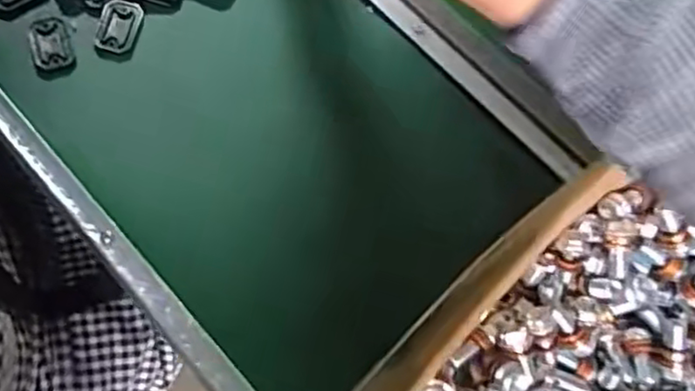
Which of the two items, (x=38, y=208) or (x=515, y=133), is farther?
(x=38, y=208)

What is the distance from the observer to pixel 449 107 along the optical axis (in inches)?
18.67

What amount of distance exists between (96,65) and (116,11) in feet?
0.135

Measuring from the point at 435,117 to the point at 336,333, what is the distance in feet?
0.594

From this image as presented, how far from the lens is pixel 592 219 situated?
1.190ft

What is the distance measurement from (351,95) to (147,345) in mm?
263

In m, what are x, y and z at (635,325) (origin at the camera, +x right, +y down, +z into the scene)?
(0.151, 0.069, 0.368)

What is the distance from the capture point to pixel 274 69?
1.598 ft

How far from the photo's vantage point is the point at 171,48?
467 mm

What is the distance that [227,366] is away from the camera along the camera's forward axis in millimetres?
378

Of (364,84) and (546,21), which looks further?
(364,84)

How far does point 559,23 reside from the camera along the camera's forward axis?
18.7 centimetres

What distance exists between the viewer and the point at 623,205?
363 mm

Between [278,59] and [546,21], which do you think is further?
[278,59]

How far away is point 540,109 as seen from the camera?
1.578ft

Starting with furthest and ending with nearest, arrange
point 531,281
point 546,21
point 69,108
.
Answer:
1. point 69,108
2. point 531,281
3. point 546,21

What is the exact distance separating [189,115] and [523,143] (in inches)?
9.55

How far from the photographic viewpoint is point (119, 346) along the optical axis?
1.668 feet

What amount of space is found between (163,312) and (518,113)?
0.279m

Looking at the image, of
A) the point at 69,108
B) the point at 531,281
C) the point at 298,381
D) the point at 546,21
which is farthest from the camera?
the point at 298,381

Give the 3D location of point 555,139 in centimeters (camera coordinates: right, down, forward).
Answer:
(14.1, -3.9, 47.1)

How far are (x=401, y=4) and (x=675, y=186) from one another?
0.322m

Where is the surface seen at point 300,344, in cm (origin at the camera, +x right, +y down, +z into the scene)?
(-3.8, 11.8, 51.0)
